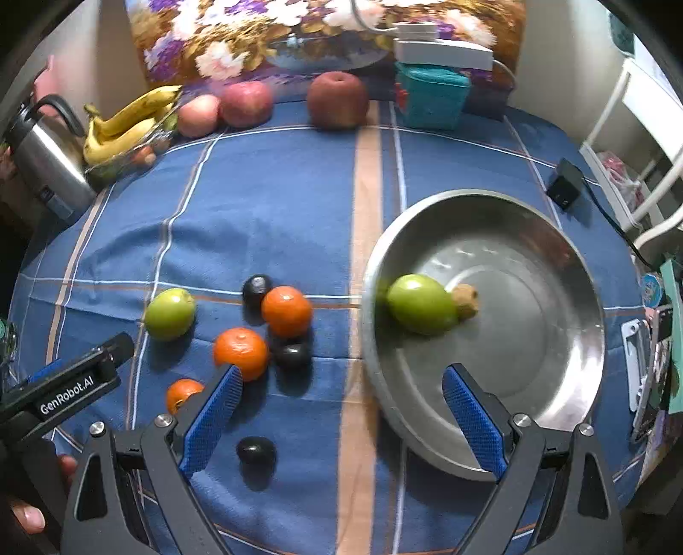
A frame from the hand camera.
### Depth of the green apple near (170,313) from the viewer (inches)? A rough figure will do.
Depth: 7in.

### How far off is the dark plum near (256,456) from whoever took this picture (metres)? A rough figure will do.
I'd estimate 0.15m.

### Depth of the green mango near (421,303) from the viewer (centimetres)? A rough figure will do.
It's roughly 17cm from the lens.

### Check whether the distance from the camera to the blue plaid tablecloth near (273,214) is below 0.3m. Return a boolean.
true

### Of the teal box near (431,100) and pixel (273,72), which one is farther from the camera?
Pixel (273,72) lies farther out.

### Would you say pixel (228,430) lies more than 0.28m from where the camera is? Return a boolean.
false

